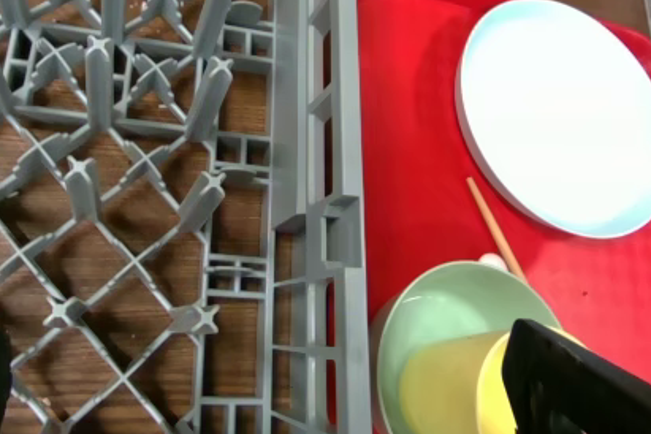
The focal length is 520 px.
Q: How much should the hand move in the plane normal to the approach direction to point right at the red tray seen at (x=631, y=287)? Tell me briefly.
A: Shift 26.4 centimeters right and 16.4 centimeters down.
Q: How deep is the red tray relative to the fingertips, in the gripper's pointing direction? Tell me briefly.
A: Approximately 21.4 centimeters.
